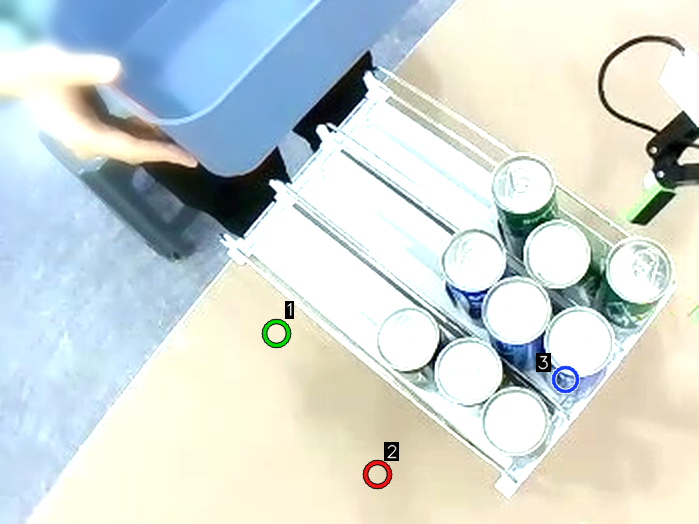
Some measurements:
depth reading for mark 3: 0.534 m
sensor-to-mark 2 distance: 0.659 m
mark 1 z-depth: 0.727 m
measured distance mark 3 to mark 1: 0.307 m
